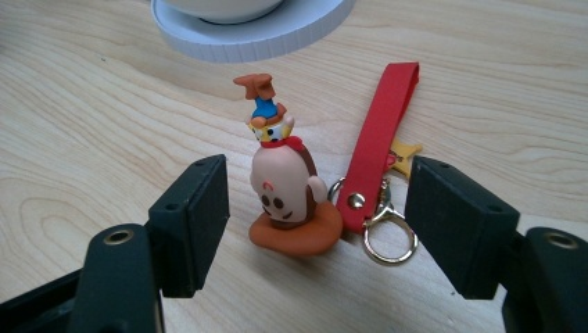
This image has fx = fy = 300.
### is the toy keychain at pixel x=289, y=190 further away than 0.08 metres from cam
yes

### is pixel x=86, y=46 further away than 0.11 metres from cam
yes

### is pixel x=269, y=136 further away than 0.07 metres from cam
yes

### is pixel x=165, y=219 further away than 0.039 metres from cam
yes

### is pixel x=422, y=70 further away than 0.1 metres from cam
yes

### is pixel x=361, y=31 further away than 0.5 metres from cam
no

